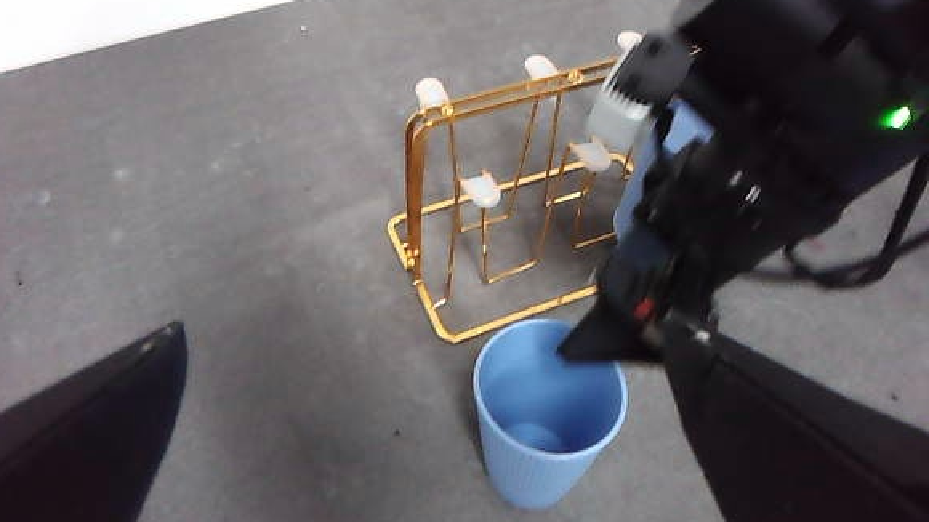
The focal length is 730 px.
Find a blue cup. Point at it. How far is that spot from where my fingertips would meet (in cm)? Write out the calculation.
Where the fingertips would meet: pixel (428, 341), depth ~ 13.3 cm
Blue cup: pixel (550, 413), depth ~ 47.7 cm
Forward = object depth - fingertip depth = 47.7 - 13.3 = 34.4 cm
Right of the fingertips ~ 8.0 cm
Down from the fingertips ~ 11.7 cm
Distance = sqrt(forward**2 + right**2 + down**2) = sqrt(34.4**2 + 8.0**2 + 11.7**2) = 37.2 cm
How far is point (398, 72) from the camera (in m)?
0.753
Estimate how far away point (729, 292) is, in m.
0.573
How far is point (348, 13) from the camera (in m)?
0.822
